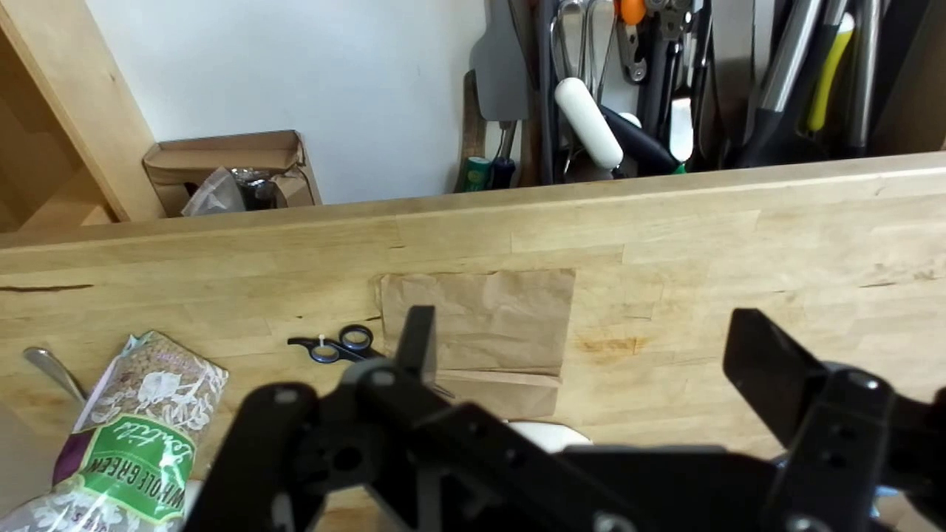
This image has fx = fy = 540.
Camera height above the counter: 34 cm
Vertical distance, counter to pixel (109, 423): 9 cm
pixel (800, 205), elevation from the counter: 0 cm
